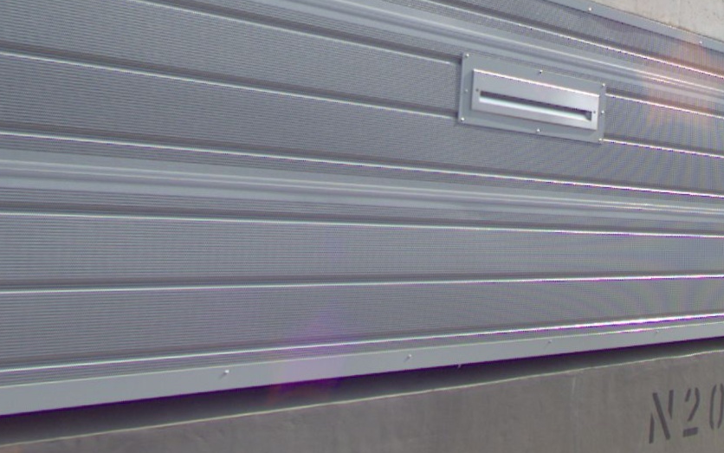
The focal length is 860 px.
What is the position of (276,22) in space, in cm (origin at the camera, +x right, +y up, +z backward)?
(-23, 54, -232)

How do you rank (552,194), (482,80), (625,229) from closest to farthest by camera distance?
(482,80), (552,194), (625,229)

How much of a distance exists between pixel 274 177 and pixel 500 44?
966 millimetres

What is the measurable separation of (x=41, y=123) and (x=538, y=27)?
5.50 feet

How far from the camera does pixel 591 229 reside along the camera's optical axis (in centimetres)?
315

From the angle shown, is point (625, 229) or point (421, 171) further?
point (625, 229)

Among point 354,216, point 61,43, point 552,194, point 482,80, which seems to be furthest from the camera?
point 552,194

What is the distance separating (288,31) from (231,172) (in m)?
0.41

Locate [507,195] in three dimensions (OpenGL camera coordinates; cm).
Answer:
(50, 10, -289)

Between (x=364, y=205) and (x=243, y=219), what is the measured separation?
391mm

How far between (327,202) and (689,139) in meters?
1.82

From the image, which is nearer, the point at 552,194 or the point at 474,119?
the point at 474,119

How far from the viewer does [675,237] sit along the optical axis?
136 inches

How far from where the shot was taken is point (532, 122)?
2.96 m

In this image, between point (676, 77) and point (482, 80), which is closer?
point (482, 80)

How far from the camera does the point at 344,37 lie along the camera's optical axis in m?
2.46

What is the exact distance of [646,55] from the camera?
3294 millimetres

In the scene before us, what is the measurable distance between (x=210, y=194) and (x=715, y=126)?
7.72ft

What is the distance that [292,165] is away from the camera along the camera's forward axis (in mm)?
2399

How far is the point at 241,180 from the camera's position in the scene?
2.32 metres

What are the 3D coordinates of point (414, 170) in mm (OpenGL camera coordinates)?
(165, 167, -2635)

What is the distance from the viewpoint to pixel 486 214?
9.36 ft

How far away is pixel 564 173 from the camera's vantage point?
3.06 m
